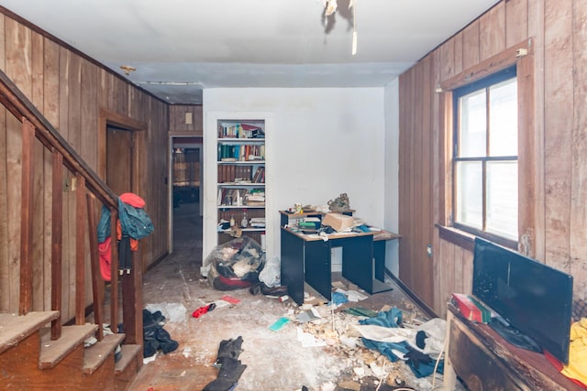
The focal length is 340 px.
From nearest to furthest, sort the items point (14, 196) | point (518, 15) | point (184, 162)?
point (518, 15) < point (14, 196) < point (184, 162)

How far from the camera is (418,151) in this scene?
3.31 m

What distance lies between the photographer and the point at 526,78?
1869 mm

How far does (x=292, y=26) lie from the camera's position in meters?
2.47

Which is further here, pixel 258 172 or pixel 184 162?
pixel 184 162

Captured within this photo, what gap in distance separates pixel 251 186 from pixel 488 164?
117 inches

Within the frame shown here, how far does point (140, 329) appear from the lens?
91.0 inches

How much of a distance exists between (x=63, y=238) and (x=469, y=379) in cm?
307

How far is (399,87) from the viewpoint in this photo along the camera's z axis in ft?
12.6

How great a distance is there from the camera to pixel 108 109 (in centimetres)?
351

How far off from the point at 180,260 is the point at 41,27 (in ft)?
11.3

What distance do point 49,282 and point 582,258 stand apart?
3.45 meters

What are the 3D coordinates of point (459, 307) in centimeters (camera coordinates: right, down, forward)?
(95, 64, 190)

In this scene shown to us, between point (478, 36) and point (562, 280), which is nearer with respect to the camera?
point (562, 280)

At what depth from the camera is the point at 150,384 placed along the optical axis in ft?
7.02

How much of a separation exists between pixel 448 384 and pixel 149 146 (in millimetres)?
4234

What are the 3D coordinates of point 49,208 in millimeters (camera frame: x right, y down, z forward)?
(-1929, 101, 2645)

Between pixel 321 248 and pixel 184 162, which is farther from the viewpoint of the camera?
pixel 184 162

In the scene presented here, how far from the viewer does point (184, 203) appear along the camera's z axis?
1323 centimetres

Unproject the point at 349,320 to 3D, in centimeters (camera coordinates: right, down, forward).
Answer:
(51, 112, 300)

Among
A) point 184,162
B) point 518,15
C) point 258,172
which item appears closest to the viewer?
point 518,15

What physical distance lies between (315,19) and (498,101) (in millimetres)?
1389

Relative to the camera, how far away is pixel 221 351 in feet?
8.04
